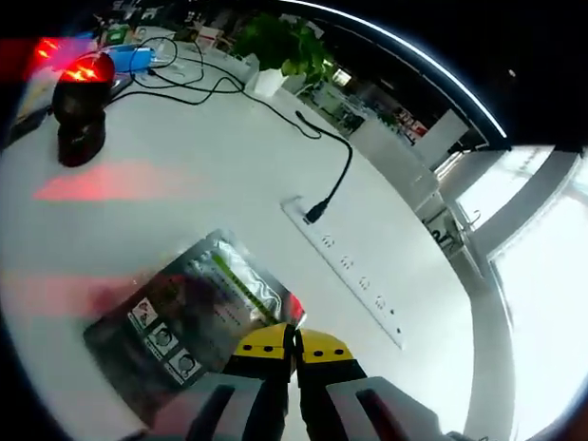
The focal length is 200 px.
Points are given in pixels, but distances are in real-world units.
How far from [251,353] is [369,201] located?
47.1 centimetres

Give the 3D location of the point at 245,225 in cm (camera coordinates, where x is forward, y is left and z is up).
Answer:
(23.0, 5.6, -0.6)

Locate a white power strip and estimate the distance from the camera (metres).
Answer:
[351, 274], 0.275 metres

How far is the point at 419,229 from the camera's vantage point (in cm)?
59.9

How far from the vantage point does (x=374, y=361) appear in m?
0.194

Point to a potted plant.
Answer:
[280, 43]

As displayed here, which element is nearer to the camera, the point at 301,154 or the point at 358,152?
the point at 301,154

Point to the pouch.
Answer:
(190, 314)

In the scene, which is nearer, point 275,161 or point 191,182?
point 191,182

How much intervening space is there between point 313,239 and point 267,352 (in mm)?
211

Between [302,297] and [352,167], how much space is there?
0.459 m

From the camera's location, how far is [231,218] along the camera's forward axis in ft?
0.738

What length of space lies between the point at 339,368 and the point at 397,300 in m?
0.293

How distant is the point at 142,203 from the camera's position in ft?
0.552

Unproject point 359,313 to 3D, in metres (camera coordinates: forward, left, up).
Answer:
(0.235, -0.086, -0.121)

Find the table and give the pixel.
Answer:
(119, 181)

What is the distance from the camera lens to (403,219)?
55.1 cm

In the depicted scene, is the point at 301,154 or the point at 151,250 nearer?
the point at 151,250

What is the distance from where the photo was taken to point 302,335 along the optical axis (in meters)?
0.091

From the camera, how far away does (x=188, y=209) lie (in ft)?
0.653

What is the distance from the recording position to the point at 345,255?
293 millimetres
